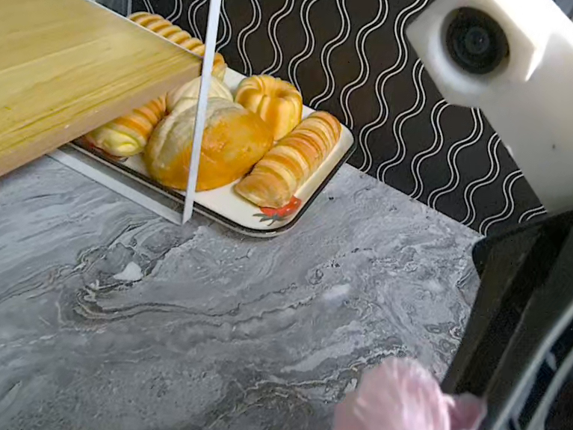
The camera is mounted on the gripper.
- distance from camera to pixel (50, 137): 0.313 m.
- estimated 3D distance, pixel (50, 137) to pixel (45, 298): 0.162 m.
- extra camera distance pixel (287, 245) compared to pixel (45, 298): 0.091 m.
- point-to-point distance pixel (287, 245)–pixel (163, 333): 0.146 m.
- 3D distance between pixel (123, 292) and pixel (226, 344): 0.091 m.
- lens-to-pixel (226, 344) distance: 0.431 m.
- pixel (123, 292) depth value: 0.449 m.
- depth of pixel (163, 333): 0.428 m.
